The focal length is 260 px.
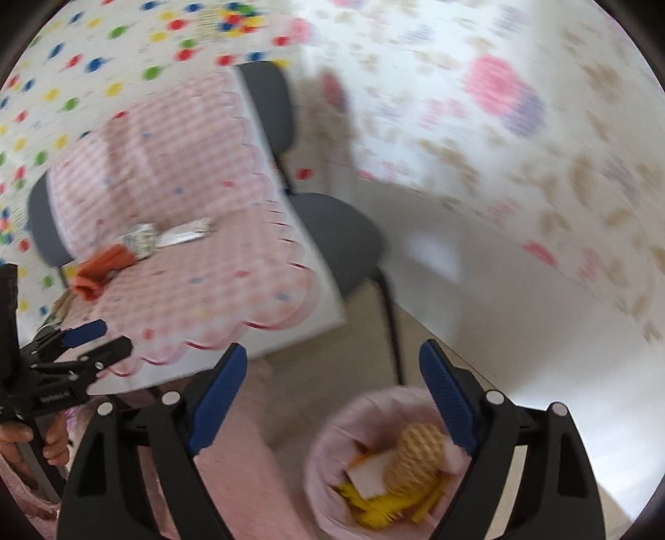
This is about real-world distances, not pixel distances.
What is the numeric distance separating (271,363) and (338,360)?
0.207 meters

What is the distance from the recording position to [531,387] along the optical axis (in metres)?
0.435

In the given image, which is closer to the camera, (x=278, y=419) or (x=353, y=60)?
(x=353, y=60)

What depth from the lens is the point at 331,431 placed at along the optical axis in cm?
32.0

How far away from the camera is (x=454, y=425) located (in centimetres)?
6.9

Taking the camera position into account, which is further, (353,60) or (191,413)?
(353,60)

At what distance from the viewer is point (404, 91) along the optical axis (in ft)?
1.351

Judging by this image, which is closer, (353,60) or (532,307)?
(532,307)

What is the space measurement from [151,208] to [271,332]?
1.463ft

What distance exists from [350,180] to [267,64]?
0.435m

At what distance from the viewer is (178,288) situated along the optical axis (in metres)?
0.316

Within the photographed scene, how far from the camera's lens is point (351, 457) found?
348 mm

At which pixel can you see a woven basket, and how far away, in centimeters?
(416,457), 30.5 centimeters

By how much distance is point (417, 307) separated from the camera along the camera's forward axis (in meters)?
0.757

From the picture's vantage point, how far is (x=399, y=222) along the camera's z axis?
65.6 cm

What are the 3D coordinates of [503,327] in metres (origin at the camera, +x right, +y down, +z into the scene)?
(0.383, 0.104, 0.474)

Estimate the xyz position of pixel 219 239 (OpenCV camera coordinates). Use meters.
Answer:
(-0.201, -0.073, 0.426)

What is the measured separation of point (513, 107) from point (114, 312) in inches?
27.08
